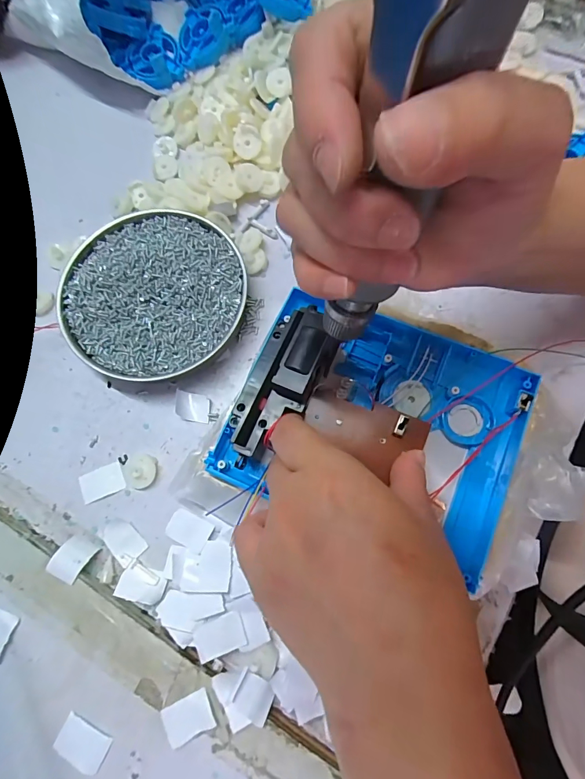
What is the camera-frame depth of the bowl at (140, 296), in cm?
29.0
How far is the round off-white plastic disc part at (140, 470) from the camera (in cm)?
26.8
